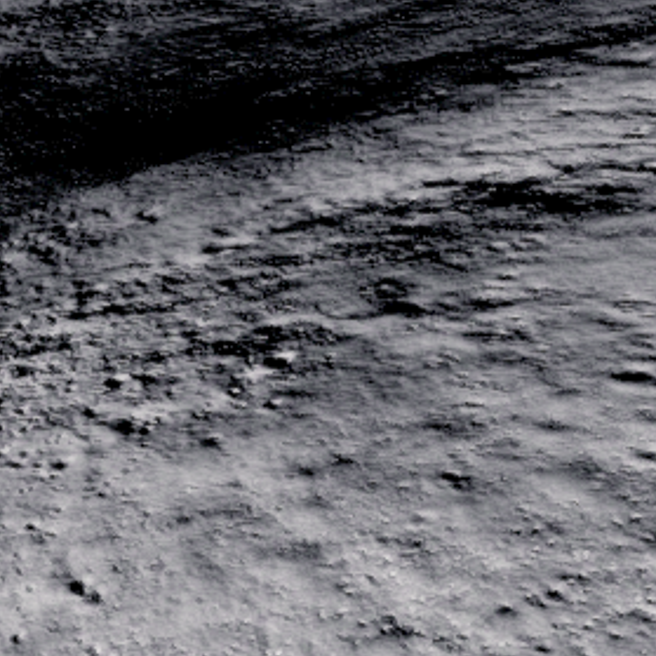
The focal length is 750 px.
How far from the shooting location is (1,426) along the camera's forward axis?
19.0m

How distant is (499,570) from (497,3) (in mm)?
45858

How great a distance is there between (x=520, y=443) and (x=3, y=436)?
12.6 meters

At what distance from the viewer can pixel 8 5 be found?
83.1 metres

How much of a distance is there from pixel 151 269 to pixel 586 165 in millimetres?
15441

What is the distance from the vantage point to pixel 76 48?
213 ft

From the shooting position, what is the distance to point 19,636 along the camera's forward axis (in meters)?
11.1

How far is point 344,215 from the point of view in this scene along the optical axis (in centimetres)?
2633

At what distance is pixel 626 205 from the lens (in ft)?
65.4

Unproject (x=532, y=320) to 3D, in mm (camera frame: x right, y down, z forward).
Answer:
(4383, -119, 15827)

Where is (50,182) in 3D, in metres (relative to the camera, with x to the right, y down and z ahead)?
(-15.53, -8.09, 43.97)

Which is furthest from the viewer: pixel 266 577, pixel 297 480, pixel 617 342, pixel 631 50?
pixel 631 50

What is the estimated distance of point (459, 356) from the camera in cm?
1532

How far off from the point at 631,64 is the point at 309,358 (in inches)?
903

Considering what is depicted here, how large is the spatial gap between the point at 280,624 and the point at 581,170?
18194mm

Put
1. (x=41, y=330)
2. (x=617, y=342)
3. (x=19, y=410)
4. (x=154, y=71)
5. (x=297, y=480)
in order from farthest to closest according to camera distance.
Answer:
1. (x=154, y=71)
2. (x=41, y=330)
3. (x=19, y=410)
4. (x=617, y=342)
5. (x=297, y=480)

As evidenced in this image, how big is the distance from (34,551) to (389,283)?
10.8 meters

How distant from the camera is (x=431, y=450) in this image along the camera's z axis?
41.2 ft

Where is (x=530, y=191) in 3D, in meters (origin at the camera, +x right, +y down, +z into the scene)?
(6.23, -4.12, 22.96)

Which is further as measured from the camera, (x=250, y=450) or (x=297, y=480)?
(x=250, y=450)

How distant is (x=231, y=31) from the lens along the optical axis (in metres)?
59.1

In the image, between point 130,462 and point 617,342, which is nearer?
point 617,342

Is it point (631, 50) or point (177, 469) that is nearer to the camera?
point (177, 469)
